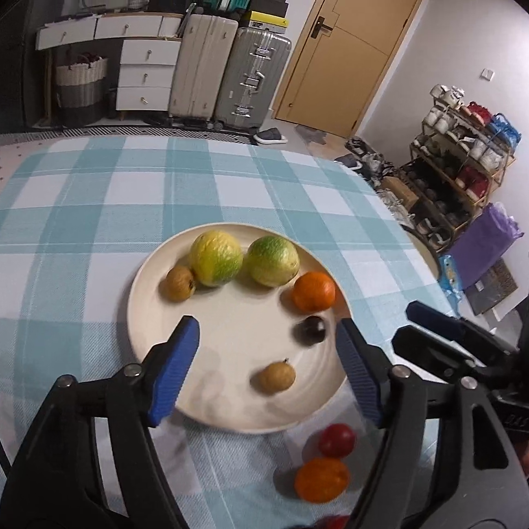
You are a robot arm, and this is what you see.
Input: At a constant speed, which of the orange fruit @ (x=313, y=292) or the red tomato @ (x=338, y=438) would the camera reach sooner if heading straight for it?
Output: The red tomato.
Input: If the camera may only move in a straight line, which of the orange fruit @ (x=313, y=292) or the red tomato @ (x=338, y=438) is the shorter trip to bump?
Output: The red tomato.
